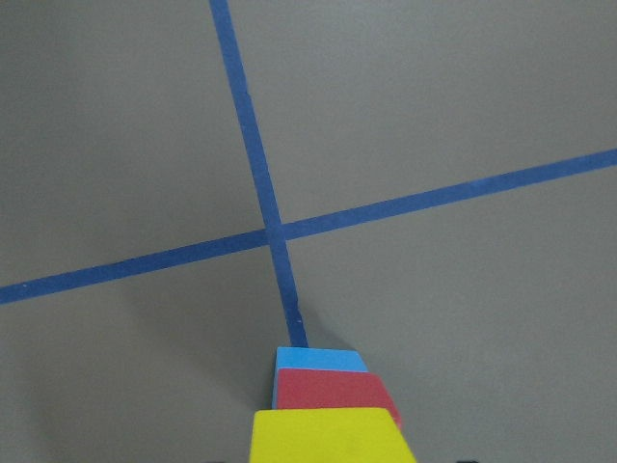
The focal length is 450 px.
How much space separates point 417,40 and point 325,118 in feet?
0.23

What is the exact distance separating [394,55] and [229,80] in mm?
99

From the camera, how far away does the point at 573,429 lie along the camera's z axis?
28.7cm

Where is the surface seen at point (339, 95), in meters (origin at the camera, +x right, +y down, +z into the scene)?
(0.019, -0.082, 0.266)

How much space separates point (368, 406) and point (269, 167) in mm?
144

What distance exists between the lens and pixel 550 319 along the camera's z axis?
0.28 meters

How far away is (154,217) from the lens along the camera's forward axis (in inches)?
10.40

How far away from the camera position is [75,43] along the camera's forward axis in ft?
0.84

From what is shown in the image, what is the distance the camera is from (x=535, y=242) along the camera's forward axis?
278 mm

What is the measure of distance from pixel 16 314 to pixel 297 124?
0.20m

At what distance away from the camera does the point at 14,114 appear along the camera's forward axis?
256 millimetres

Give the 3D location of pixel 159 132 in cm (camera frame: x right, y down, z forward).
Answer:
(-8.7, -5.9, 26.1)

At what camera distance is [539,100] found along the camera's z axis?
0.27 meters

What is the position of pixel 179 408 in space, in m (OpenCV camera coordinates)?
(-0.078, 0.106, 0.272)

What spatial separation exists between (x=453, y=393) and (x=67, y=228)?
0.26 m

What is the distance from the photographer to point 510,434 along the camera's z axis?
284 mm

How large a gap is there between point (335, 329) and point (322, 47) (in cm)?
16.9

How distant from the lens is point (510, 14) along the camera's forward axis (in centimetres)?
26.8
